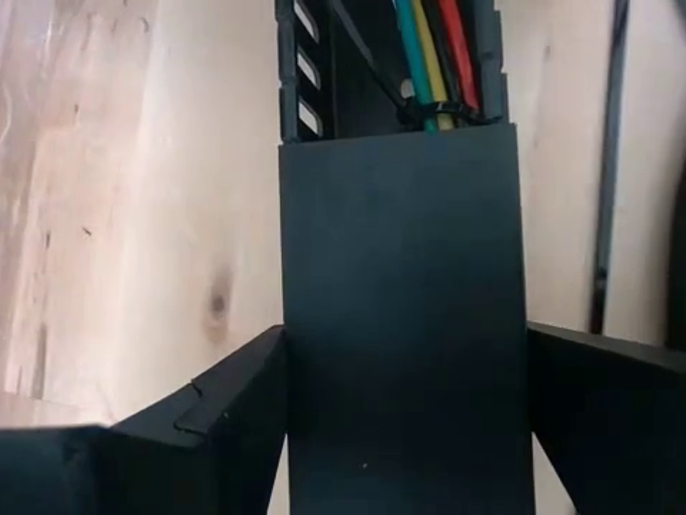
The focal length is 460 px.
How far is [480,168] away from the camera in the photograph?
3.46 inches

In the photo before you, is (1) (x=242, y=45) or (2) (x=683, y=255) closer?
(2) (x=683, y=255)

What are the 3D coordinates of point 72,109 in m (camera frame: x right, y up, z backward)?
(-0.084, 0.046, -0.145)

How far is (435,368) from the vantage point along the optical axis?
8.7 cm

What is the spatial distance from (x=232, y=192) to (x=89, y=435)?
104mm

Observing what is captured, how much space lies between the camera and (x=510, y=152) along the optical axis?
0.087 meters

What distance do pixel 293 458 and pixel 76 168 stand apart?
0.365 feet

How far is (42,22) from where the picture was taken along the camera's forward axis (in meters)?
0.150

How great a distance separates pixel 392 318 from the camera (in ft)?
0.294

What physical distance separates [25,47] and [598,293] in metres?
0.185

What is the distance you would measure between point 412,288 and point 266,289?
5.2cm

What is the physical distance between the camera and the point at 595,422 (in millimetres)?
69

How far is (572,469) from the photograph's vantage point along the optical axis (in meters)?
0.076

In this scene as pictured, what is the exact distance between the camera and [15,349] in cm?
14.5

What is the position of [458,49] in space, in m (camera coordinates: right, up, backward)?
(0.024, 0.043, -0.095)

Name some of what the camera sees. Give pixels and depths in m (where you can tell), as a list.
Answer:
- duct lid (398, 286): 0.090 m
- zip tie (426, 109)

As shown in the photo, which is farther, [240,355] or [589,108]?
[589,108]

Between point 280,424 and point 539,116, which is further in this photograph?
point 539,116
